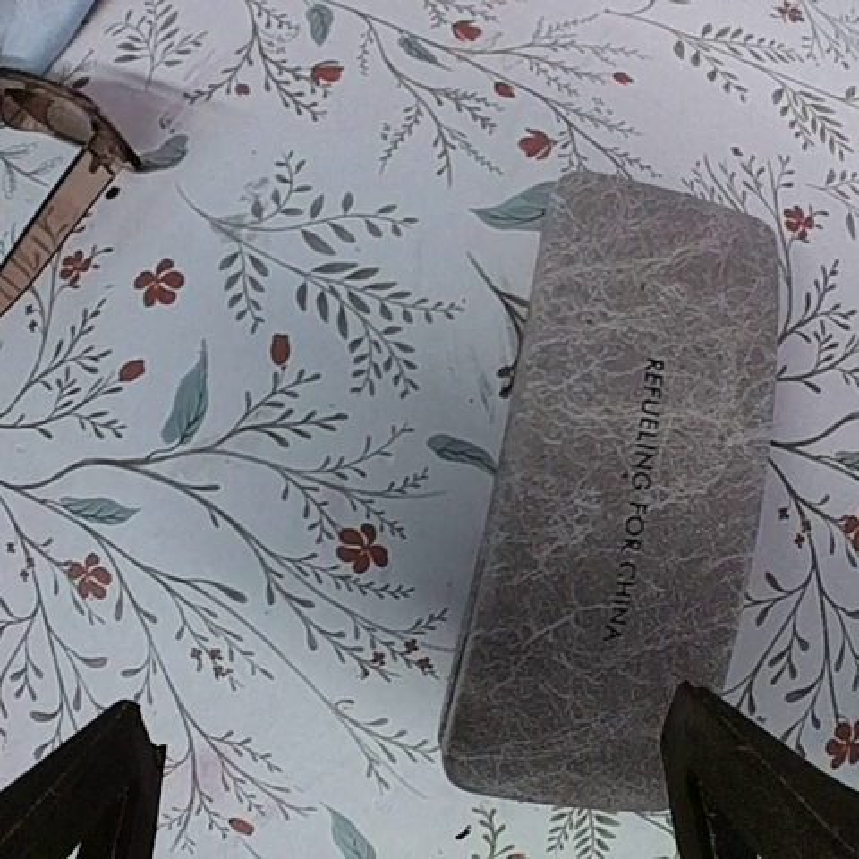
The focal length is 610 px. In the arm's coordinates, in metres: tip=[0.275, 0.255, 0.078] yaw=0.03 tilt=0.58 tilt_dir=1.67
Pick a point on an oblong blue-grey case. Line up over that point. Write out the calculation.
Oblong blue-grey case: pixel (618, 550)
Spot straight below the gripper: (421, 647)
Error right in the picture ≈ 0.046 m
Error up in the picture ≈ 0.028 m
Picture right, in the arm's axes = (cos(yaw), sin(yaw)) = (cos(0.03), sin(0.03)) = (1.000, 0.030)
Picture up, in the arm's axes = (-sin(yaw), cos(yaw)) = (-0.030, 1.000)
Move = error right · picture right + error up · picture up = 0.046 · (1.000, 0.030) + 0.028 · (-0.030, 1.000) = (0.045, 0.029) m
Target = tip + move = (0.275, 0.255) + (0.045, 0.029) = (0.320, 0.284) m
Distance to move = √(0.045² + 0.029²) = 0.054 m
Lined up before moving (within 0.02 m)? 0.054 ≥ 0.02, so no
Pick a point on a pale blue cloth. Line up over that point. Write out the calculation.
Pale blue cloth: pixel (29, 34)
Spot straight below the gripper: (421, 647)
Error right in the picture ≈ -0.156 m
Error up in the picture ≈ 0.231 m
Picture right, in the arm's axes = (cos(yaw), sin(yaw)) = (cos(0.03), sin(0.03)) = (1.000, 0.030)
Picture up, in the arm's axes = (-sin(yaw), cos(yaw)) = (-0.030, 1.000)
Move = error right · picture right + error up · picture up = -0.156 · (1.000, 0.030) + 0.231 · (-0.030, 1.000) = (-0.163, 0.226) m
Target = tip + move = (0.275, 0.255) + (-0.163, 0.226) = (0.112, 0.481) m
Distance to move = √((-0.163)² + 0.226²) = 0.279 m
Lined up before moving (within 0.02 m)? 0.279 ≥ 0.02, so no
